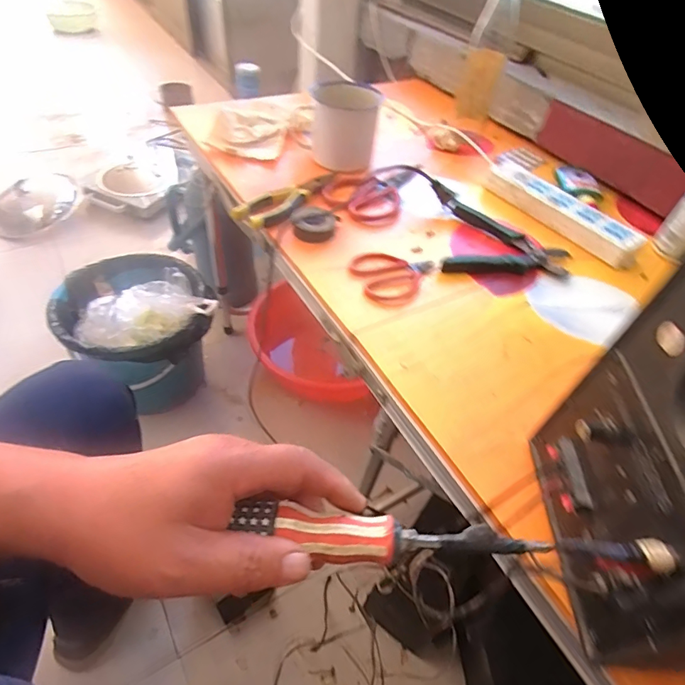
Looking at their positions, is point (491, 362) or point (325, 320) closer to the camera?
point (491, 362)

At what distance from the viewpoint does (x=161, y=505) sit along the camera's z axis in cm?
20.2

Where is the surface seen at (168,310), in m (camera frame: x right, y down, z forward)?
(-0.337, -0.063, 0.874)

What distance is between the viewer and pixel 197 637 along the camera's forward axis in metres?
0.716

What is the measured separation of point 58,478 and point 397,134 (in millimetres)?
746

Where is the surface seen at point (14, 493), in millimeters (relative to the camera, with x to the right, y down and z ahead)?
(-149, 68, 205)

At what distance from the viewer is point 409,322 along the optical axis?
0.480 meters

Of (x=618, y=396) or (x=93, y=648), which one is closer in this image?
(x=618, y=396)

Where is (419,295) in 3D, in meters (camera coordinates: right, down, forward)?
(0.087, -0.053, 0.508)

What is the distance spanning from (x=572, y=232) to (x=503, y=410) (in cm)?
32.5

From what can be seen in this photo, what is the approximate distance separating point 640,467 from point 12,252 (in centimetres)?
161.5

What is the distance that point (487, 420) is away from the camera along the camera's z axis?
1.347 ft

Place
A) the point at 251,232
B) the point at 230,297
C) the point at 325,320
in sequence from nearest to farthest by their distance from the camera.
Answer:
the point at 325,320 < the point at 251,232 < the point at 230,297

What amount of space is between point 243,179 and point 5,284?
108.3cm

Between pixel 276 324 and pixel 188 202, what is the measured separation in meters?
0.346

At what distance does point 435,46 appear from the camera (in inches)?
36.10

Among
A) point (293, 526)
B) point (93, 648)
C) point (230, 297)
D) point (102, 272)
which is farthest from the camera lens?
point (230, 297)

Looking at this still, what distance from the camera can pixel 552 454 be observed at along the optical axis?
34.2 centimetres

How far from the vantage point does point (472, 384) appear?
0.436 meters

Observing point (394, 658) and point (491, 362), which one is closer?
point (491, 362)

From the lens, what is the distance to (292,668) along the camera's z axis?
713mm

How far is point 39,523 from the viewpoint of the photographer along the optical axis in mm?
201

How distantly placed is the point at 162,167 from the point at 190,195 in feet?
2.317
